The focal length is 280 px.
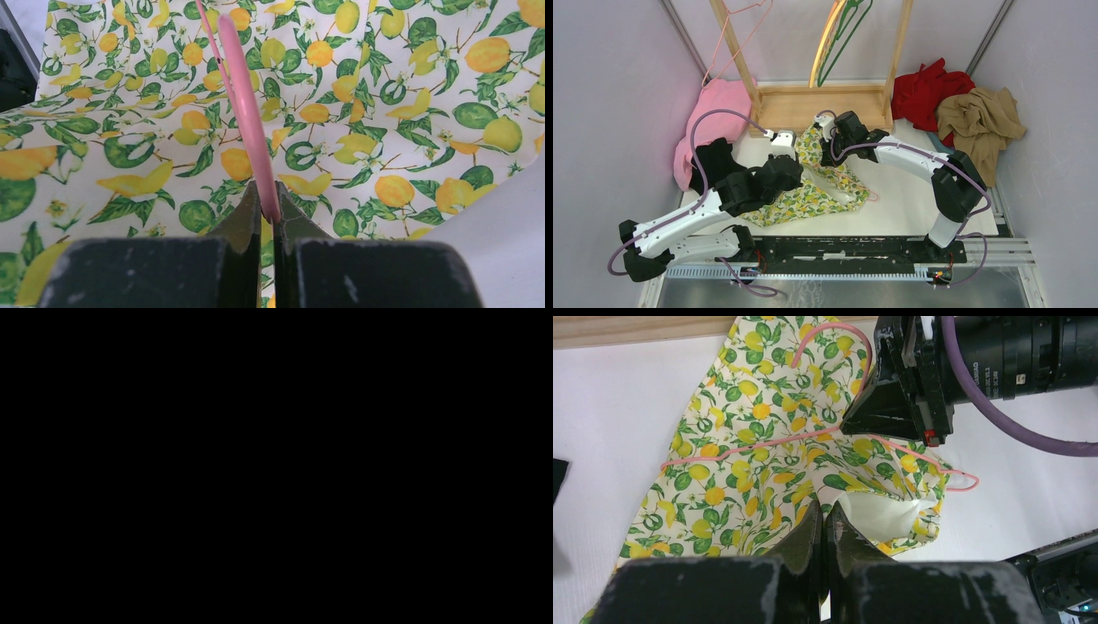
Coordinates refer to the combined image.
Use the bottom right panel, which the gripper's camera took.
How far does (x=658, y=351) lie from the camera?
1.148ft

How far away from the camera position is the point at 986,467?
1.413ft

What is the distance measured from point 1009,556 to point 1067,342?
36.9 cm

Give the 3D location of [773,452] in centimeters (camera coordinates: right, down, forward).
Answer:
(-7.3, -2.4, 35.8)

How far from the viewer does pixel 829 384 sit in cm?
36.5

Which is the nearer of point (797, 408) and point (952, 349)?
point (952, 349)

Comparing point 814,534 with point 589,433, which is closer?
point 814,534

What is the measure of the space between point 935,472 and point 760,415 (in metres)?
0.251

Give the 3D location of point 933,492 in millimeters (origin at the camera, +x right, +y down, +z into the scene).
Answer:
(142, 29, 378)

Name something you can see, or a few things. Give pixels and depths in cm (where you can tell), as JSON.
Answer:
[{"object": "white table", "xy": [604, 412], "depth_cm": 32.7}, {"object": "hanger", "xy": [746, 447]}, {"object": "skirt", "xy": [746, 399], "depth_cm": 36.6}]

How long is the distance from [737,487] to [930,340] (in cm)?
27.3

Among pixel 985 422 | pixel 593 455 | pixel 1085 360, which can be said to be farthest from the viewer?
pixel 985 422

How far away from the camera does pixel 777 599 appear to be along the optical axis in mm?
34

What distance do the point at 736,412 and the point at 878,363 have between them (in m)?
0.232

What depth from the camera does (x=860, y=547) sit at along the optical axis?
0.084 meters

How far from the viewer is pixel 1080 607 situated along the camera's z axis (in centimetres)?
41.9

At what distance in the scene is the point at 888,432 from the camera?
24.7 cm

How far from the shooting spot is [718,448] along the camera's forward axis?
1.140 feet
